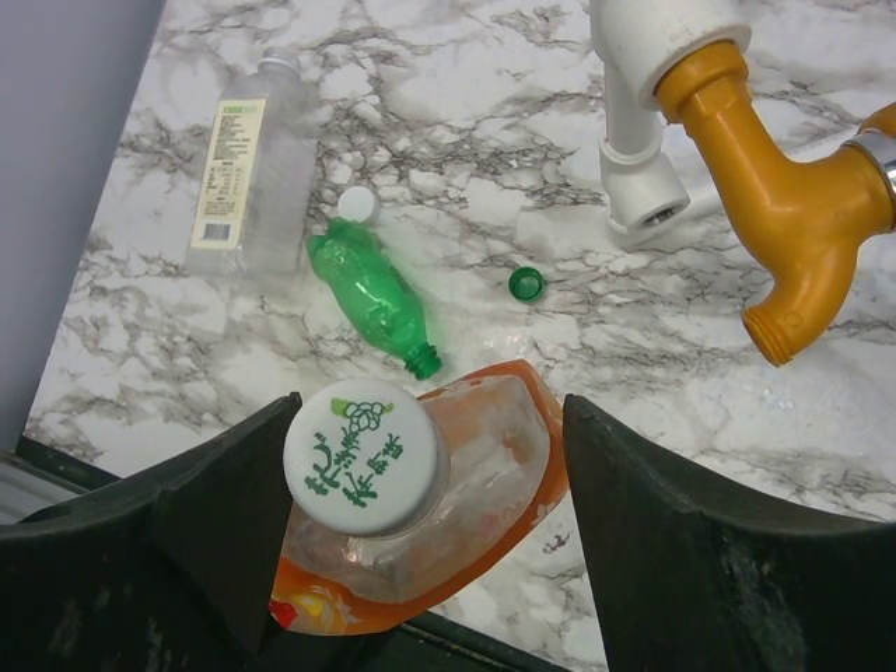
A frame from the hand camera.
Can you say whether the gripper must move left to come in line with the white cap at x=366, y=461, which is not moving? Yes
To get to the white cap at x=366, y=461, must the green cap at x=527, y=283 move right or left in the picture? Left
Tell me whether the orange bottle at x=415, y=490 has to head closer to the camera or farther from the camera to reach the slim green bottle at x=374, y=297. Farther
